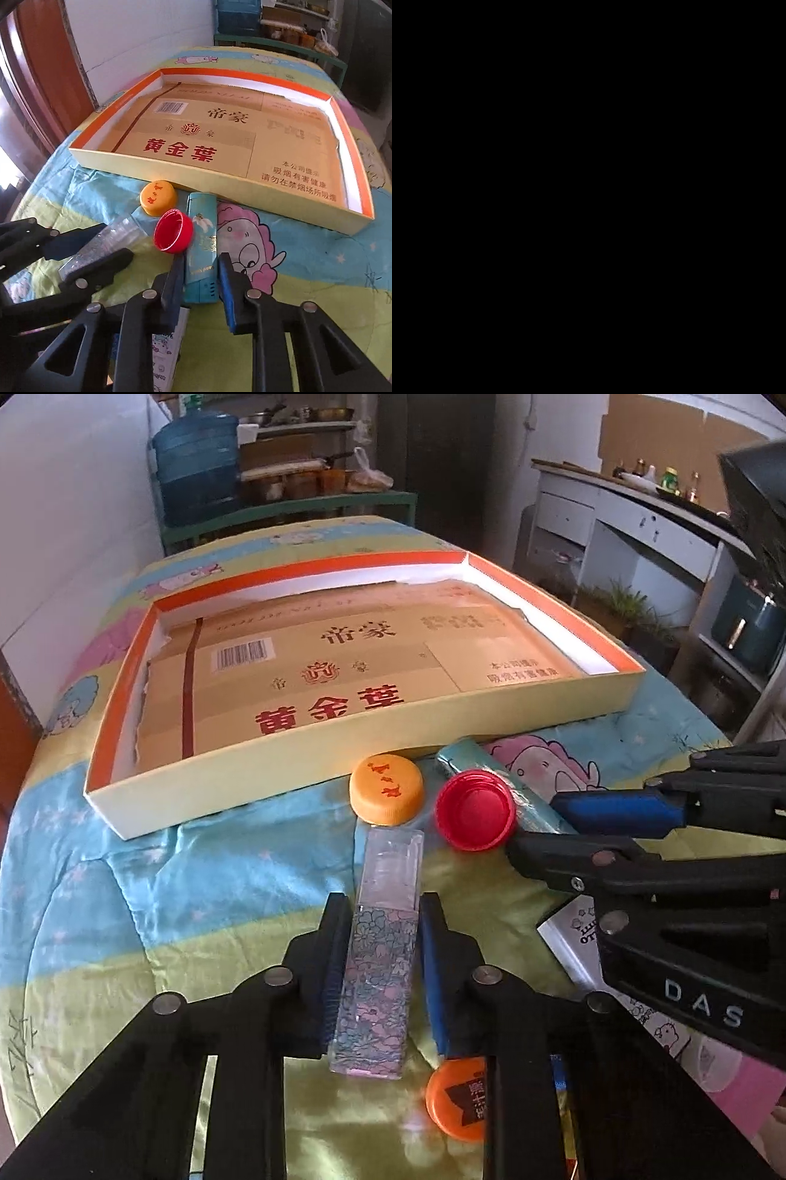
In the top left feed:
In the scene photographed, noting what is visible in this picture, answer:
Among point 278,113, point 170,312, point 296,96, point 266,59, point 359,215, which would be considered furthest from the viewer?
point 266,59

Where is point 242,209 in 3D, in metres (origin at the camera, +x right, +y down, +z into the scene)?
(0.035, 0.010, 0.139)

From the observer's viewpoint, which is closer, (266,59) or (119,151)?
(119,151)

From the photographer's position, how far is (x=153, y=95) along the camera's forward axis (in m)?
0.258

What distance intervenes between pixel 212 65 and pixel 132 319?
1.552 ft

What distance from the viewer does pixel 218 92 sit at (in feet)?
0.828

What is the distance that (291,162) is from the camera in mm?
163

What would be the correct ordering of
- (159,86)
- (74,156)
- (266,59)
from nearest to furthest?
1. (74,156)
2. (159,86)
3. (266,59)

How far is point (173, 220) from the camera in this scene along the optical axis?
5.17 inches

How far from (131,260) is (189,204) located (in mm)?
59

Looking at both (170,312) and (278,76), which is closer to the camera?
(170,312)

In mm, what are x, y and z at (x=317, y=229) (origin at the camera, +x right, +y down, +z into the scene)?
(98, 25, 125)

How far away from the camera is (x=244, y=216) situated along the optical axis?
0.135m

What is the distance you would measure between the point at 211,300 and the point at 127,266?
6.5 cm

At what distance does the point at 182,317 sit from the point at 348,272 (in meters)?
0.133

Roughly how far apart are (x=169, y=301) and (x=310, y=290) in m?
0.100

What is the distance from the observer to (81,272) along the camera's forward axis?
92 mm

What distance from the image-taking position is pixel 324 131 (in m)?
0.188

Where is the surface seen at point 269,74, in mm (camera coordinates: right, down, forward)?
(157, -274, 321)

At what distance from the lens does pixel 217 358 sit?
0.083m

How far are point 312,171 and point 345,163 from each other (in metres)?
0.050

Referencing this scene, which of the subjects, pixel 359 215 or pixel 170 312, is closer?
pixel 170 312

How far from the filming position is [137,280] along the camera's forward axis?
0.118m
